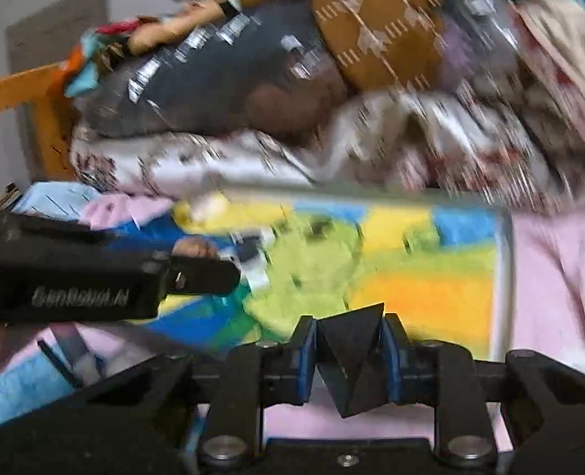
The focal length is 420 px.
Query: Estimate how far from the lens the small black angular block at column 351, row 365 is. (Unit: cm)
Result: 12.0 centimeters
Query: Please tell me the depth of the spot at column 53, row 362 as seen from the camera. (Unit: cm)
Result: 27.1 centimeters
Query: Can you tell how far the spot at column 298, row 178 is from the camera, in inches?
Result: 19.8 inches
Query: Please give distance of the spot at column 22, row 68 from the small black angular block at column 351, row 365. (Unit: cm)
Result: 267.1 centimeters
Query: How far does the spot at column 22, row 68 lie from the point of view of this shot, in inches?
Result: 76.3 inches
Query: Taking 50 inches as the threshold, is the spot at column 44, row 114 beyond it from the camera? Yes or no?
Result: No
